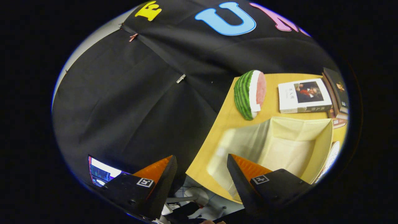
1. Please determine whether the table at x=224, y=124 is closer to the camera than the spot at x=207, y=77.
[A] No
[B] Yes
[B] Yes
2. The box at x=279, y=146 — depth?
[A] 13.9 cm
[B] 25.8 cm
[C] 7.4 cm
[B] 25.8 cm
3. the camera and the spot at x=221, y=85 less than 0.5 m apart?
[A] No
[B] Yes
[A] No
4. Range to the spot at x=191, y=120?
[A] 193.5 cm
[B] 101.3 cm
[B] 101.3 cm
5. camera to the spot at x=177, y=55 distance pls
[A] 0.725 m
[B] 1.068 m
[A] 0.725 m
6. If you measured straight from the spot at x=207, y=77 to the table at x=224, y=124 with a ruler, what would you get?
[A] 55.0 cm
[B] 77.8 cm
[A] 55.0 cm
